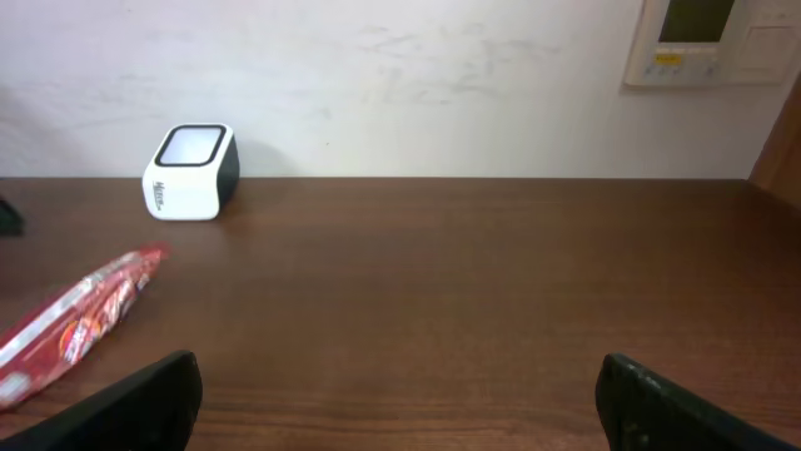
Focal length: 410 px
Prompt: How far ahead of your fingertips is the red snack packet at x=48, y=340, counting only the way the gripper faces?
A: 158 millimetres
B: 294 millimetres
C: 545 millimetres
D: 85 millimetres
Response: A

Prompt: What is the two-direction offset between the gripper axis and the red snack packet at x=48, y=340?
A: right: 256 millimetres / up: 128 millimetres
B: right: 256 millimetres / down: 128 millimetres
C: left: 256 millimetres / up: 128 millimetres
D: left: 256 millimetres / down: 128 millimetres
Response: D

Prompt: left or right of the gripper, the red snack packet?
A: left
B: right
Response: A

